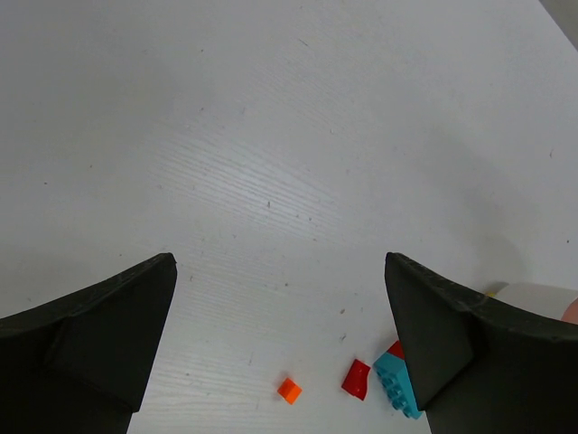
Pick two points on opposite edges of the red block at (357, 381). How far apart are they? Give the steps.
Actual size ≈ 3.1 cm
Edge pixels: (351, 395), (366, 365)
Size in pixels = √((366 − 351)² + (395 − 365)²) = 34 px
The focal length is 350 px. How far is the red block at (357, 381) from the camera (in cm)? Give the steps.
Depth = focal length × actual size ÷ size in pixels = 350 × 3.1 ÷ 34 = 31.9 cm
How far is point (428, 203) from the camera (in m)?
0.399
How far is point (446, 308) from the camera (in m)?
0.091
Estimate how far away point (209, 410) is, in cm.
28.6
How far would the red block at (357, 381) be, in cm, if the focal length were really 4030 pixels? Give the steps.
Depth = focal length × actual size ÷ size in pixels = 4030 × 3.1 ÷ 34 = 367.4 cm
